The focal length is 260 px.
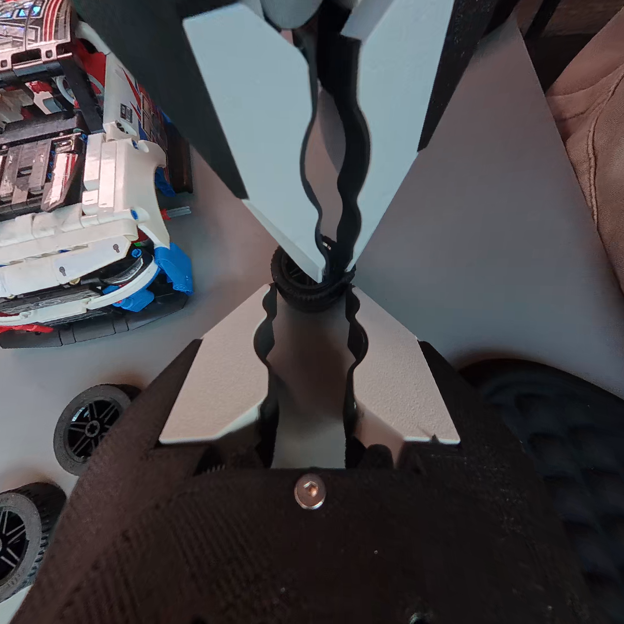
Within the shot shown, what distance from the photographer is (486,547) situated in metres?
0.04

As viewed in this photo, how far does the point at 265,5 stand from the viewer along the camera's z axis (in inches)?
2.74

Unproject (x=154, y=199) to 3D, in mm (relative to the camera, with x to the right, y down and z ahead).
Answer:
(-85, -60, 140)

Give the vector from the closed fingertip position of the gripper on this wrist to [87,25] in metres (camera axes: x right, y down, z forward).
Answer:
(-0.132, -0.154, 0.002)

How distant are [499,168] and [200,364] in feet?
0.72

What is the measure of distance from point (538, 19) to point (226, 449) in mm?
884

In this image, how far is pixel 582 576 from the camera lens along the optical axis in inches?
3.83

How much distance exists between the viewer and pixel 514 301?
0.489 ft

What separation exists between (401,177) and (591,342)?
0.14 m

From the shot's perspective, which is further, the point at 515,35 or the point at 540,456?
the point at 515,35

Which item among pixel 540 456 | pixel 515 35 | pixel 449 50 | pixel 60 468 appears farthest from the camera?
pixel 515 35

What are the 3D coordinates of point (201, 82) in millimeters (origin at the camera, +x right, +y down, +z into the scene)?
(-25, -53, 60)

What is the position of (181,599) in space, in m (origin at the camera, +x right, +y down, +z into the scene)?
(-0.019, 0.042, 0.038)

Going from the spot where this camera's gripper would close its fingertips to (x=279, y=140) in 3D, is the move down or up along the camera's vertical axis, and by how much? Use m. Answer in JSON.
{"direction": "up", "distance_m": 0.034}

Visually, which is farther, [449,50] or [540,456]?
[540,456]

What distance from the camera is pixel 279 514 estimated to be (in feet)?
0.15

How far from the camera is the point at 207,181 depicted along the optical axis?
0.629 feet

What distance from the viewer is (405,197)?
176 millimetres

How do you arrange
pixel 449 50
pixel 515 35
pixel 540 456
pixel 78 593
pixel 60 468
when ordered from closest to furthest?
pixel 78 593
pixel 449 50
pixel 540 456
pixel 60 468
pixel 515 35

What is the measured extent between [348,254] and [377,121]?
51 millimetres

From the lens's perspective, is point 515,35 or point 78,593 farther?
point 515,35

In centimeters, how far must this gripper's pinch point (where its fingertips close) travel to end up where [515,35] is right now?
27.6

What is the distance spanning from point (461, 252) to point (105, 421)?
0.22 metres

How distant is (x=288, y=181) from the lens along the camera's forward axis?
8.4cm

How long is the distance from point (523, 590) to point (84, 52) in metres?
0.29

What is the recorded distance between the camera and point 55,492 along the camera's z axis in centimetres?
13.1

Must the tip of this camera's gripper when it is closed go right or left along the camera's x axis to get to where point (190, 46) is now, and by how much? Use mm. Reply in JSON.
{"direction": "left", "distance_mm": 26}
